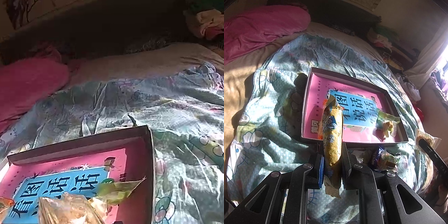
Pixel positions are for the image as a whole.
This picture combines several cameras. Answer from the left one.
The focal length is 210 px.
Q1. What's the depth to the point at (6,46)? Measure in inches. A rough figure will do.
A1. Its depth is about 93 in.

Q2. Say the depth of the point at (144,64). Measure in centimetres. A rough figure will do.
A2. Close to 111 cm.

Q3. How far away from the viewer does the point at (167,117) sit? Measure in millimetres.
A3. Maybe 435 mm.

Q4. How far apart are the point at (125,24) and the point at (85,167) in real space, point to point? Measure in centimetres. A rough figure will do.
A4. Looks like 189 cm.

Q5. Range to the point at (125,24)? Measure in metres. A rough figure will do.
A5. I'd say 1.95 m.

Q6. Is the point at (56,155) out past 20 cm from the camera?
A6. yes

